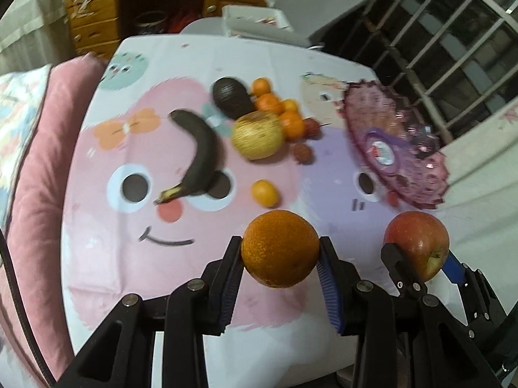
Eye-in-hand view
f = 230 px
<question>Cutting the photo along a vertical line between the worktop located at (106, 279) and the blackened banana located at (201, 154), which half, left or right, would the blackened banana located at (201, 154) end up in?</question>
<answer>Right.</answer>
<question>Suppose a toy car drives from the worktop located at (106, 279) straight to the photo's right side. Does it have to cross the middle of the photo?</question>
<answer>Yes.</answer>
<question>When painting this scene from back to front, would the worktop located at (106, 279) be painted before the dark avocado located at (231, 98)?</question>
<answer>No.</answer>
